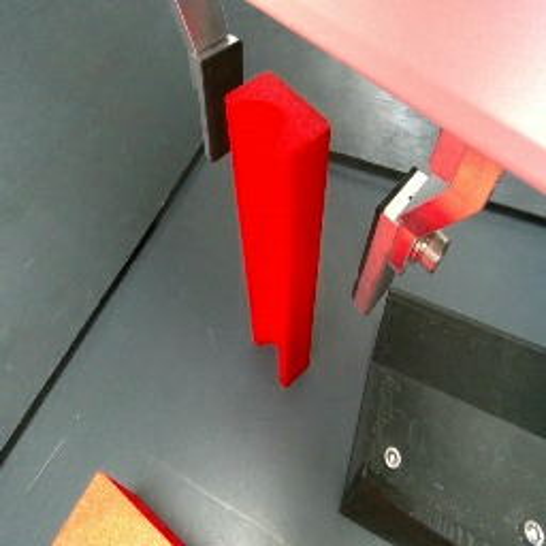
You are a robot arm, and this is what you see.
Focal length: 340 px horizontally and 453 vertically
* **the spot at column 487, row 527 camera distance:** 7.3 in
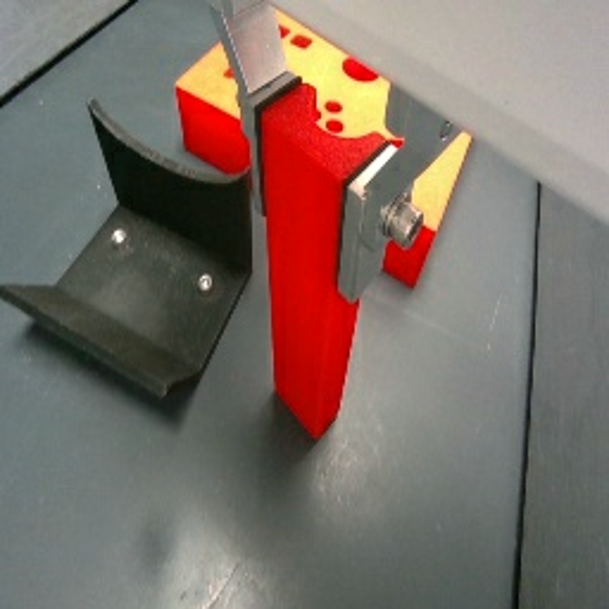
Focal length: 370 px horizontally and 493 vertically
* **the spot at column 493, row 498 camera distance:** 8.9 in
